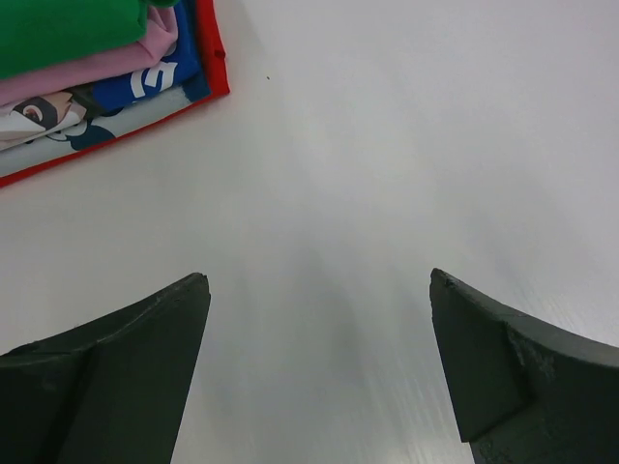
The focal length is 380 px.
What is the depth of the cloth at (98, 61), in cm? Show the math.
Actual span ≈ 10.8 cm
Edges: (23, 99), (176, 24)
Span in the image = √((176 − 23)² + (99 − 24)²) = 170 px
Depth = focal length × actual span ÷ span in the image = 380 × 10.8 ÷ 170 = 24.1 cm
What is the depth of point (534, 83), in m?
0.261
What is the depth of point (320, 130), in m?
0.270
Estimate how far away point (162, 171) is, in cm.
27.6
